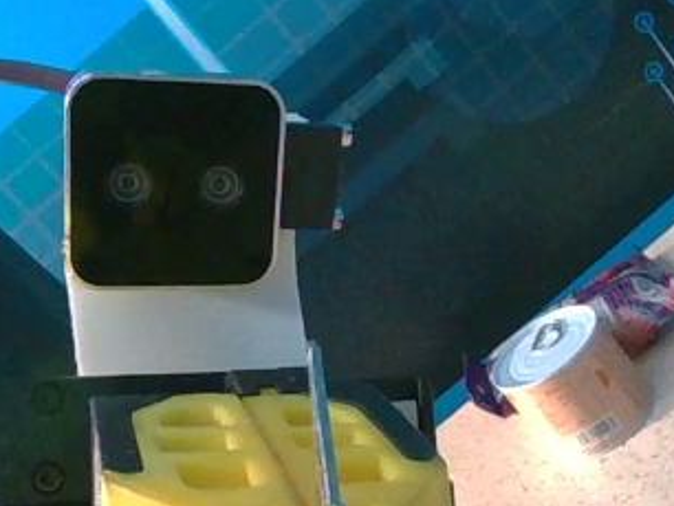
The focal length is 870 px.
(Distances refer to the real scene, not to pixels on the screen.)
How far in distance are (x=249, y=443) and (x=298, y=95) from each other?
61.0 centimetres

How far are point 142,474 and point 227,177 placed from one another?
0.248ft

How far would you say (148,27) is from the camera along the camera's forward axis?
69.0 cm

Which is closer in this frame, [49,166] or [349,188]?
[49,166]

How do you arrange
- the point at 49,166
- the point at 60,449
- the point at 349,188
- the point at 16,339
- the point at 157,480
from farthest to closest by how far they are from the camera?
the point at 349,188 → the point at 49,166 → the point at 16,339 → the point at 60,449 → the point at 157,480

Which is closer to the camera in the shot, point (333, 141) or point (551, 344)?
point (333, 141)

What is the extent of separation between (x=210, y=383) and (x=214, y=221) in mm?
33

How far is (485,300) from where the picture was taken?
0.766 meters

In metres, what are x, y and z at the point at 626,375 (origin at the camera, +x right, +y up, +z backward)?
(0.171, -0.073, -0.520)

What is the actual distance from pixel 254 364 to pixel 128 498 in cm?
7.7

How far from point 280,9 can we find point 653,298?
1.201ft

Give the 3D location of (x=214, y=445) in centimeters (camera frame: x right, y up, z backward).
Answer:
(-1.9, -3.0, -13.1)

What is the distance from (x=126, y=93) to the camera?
165 mm

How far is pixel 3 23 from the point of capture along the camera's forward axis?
668 millimetres

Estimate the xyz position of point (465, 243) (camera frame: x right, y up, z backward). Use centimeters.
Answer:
(11.0, 0.8, -75.7)

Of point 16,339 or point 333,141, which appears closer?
point 333,141

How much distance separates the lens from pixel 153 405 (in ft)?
0.484

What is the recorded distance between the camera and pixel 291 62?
0.714 metres

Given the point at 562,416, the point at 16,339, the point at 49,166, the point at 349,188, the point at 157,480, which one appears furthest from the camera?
the point at 349,188

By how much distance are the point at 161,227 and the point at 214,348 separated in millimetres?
28

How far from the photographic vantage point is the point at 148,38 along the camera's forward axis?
0.691 metres

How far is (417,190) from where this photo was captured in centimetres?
74.4

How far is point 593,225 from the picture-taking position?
0.776 m
